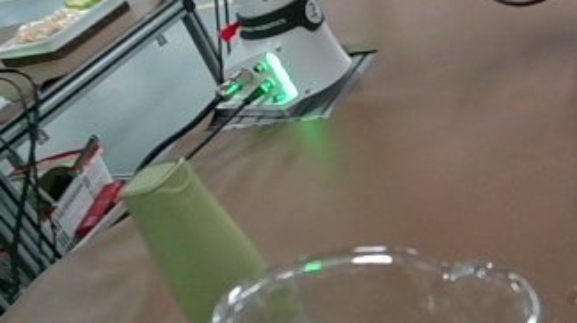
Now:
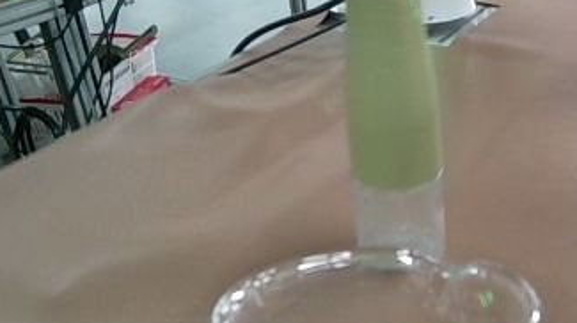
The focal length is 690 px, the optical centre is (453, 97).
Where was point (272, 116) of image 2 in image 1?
hidden
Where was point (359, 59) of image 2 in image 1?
[157, 250]
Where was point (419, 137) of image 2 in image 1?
hidden
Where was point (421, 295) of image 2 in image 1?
moved
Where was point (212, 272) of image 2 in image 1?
out of view
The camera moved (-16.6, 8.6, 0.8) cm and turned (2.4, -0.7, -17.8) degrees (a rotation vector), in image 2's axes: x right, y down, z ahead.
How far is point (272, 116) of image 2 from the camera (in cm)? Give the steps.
Match in image 1: hidden, so can't triangulate
Depth ≈ 78.8 cm
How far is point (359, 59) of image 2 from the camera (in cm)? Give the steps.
Match in image 1: (157, 250)
Lens distortion: small
With the camera's turn undone = (157, 250) rotated by (-2.4, 0.7, 17.8) degrees = (128, 182)
Shift in x = 128 − 359 = -231 px
Pixels from centre = 128 − 453 = -325 px
Depth = (focal length × move right − pixels from centre × move ahead) / shift = (690 × (-16.6) − (-325) × 0.8) / (-231) = (-11454 − (-260)) / (-231) = -11194 / (-231) = 48.5 cm
